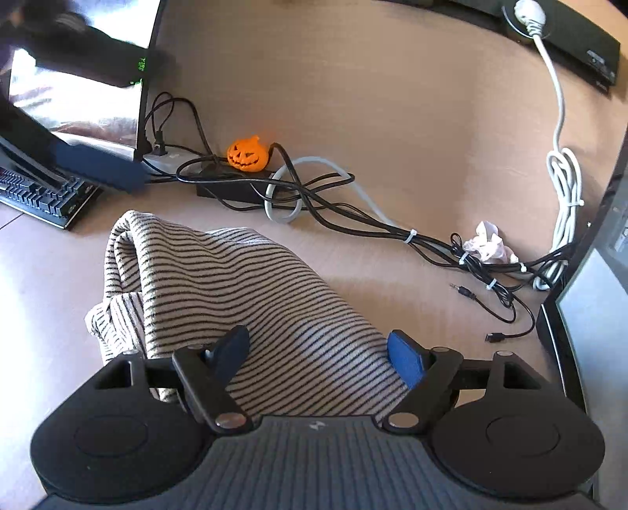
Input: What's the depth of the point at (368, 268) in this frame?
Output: 302 mm, roughly.
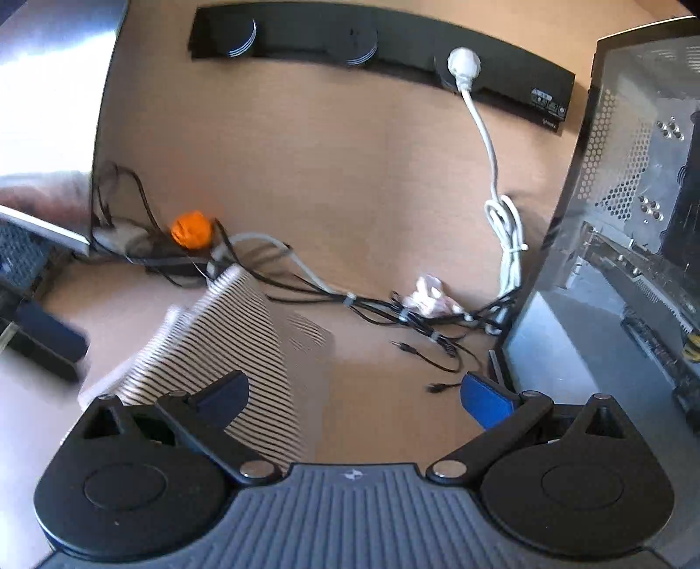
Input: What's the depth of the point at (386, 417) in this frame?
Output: 288 mm, roughly.
